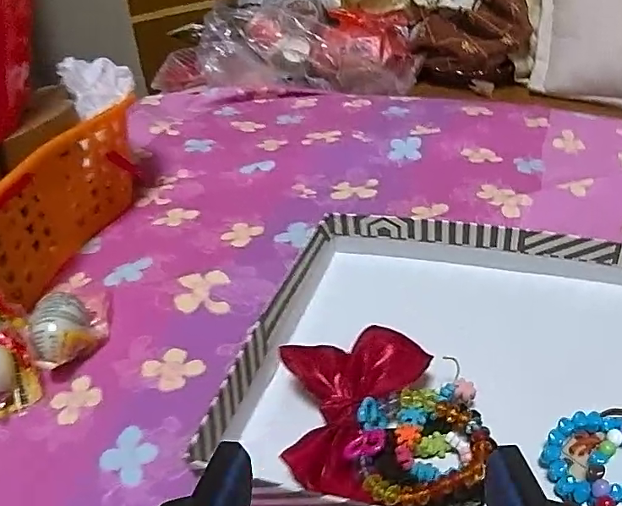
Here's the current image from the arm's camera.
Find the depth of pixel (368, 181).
About 52.5 centimeters.

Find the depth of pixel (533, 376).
About 28.4 centimeters.

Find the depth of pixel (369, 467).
About 23.0 centimeters.

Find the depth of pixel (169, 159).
About 62.7 centimeters.

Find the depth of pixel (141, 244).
About 47.9 centimeters.

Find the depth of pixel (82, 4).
About 131.1 centimeters.

